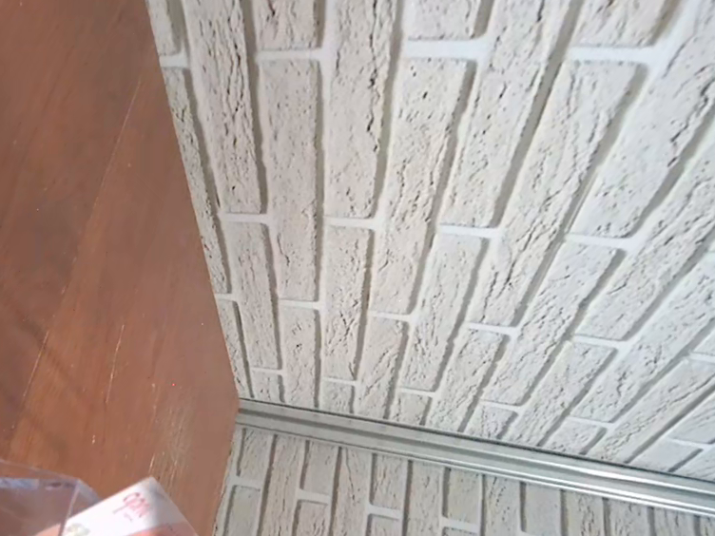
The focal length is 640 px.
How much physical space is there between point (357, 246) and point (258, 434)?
1.395ft

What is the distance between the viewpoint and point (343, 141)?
0.514 meters

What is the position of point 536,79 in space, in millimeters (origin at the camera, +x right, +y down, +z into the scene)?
(102, -109, 466)

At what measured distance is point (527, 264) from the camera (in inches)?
24.77

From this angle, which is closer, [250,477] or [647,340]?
[647,340]

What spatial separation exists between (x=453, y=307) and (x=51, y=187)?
46.9 cm

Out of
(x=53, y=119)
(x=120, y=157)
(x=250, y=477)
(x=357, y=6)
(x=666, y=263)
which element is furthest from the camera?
(x=250, y=477)

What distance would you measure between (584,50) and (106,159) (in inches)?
11.45

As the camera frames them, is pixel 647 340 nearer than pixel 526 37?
No

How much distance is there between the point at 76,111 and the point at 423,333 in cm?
49.5

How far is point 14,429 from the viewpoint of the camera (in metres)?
0.275

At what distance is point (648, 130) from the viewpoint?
49.8 centimetres

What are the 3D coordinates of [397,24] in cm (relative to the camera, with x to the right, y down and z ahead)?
(1.9, -14.0, 43.4)

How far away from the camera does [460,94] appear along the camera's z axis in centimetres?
47.8

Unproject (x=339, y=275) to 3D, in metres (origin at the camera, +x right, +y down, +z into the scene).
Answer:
(-0.023, 0.008, 0.661)

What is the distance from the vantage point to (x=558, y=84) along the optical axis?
0.470 meters

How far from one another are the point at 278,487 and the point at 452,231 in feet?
1.562

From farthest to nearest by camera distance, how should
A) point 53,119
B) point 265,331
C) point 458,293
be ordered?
point 265,331 > point 458,293 > point 53,119

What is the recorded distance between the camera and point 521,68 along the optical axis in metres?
0.461

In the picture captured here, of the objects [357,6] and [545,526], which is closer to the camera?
[357,6]

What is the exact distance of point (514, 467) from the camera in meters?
0.933

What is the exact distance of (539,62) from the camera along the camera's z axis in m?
0.458

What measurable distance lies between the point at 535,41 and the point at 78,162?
0.928 feet
